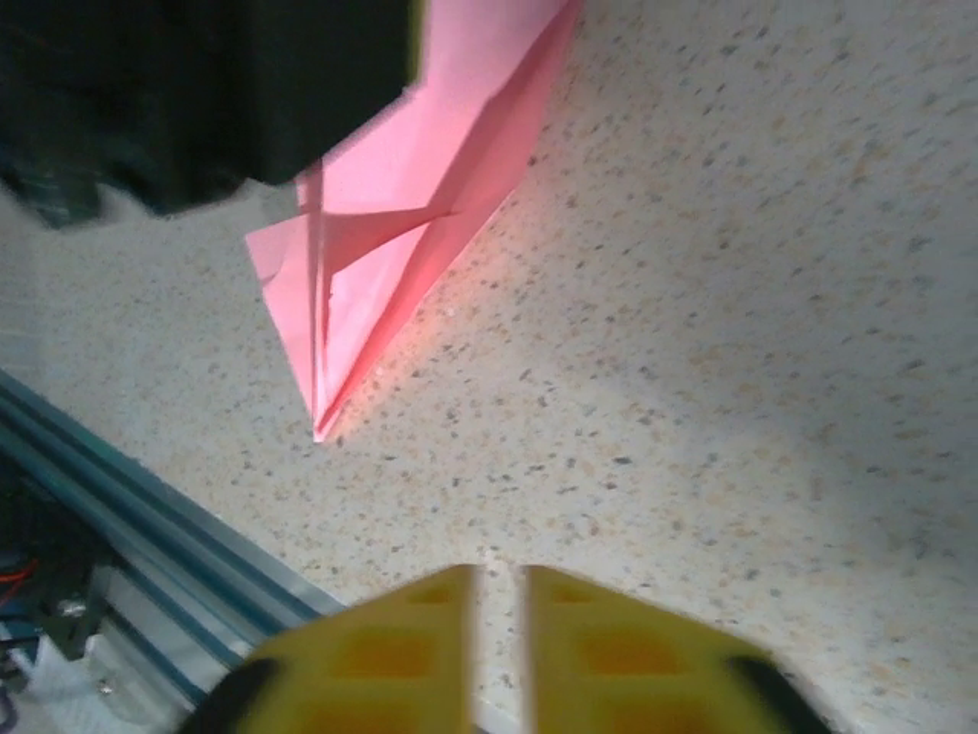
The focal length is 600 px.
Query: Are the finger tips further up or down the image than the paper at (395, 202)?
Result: Down
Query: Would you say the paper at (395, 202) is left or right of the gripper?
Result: Left
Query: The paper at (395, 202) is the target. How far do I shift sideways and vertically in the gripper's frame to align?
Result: 4.2cm left / 2.6cm up
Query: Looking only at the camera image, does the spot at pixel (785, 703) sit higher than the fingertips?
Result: No
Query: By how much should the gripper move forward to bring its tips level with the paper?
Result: 18.7cm
